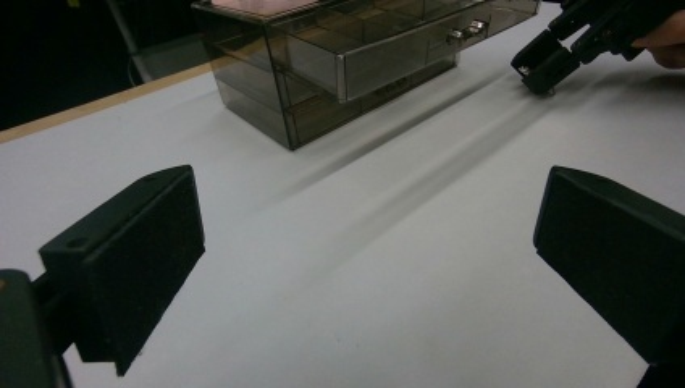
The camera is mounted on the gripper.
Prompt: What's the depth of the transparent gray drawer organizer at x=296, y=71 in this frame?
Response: 25.4 cm

